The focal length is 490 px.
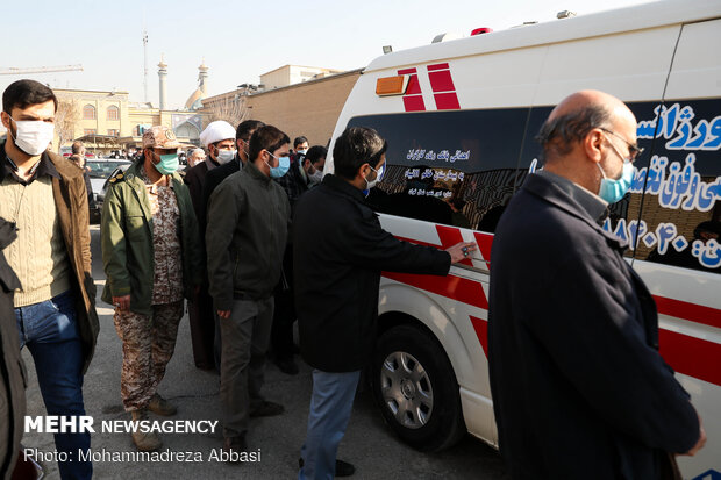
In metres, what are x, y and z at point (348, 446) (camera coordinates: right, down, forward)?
(-0.08, 1.35, 3.21)

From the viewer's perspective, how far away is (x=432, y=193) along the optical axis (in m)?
2.85

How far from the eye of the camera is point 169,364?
14.6 feet

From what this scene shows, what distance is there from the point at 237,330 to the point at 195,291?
24.6 inches

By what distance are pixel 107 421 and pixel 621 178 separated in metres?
3.60

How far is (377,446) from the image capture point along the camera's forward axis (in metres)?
3.21

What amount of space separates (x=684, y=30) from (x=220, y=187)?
2427 millimetres

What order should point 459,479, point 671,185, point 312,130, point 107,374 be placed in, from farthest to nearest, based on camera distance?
point 312,130
point 107,374
point 459,479
point 671,185

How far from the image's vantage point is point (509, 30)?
8.39 ft

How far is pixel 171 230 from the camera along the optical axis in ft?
10.7

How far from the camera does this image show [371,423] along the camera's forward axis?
350 centimetres

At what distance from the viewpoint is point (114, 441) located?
3.25 meters

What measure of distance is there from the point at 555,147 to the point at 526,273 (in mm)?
373

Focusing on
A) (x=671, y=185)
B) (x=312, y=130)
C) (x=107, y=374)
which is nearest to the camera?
(x=671, y=185)

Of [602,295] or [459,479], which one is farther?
[459,479]

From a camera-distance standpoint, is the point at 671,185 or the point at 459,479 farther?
the point at 459,479

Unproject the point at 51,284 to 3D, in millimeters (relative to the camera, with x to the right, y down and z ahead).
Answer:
(-1517, 217, 2412)

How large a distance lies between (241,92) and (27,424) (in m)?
46.2

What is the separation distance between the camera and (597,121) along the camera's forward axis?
4.19 ft

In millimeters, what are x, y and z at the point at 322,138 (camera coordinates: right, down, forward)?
(-2350, -6291, 30531)

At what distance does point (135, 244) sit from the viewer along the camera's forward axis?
3041mm

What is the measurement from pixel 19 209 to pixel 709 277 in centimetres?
292

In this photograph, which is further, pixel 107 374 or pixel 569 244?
pixel 107 374
